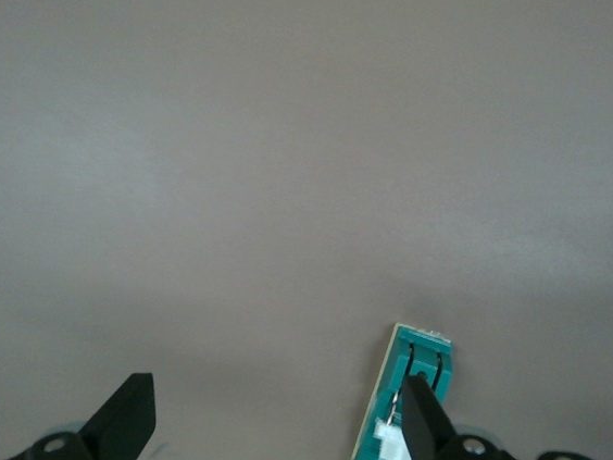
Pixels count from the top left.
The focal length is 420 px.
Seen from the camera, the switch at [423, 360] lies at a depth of 30.7 cm.
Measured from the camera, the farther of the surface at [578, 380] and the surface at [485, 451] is the surface at [578, 380].
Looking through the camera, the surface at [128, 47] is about 39.8 cm away.
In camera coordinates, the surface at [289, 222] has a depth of 37.1 cm.
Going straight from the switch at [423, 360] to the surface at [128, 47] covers 38.0 cm.
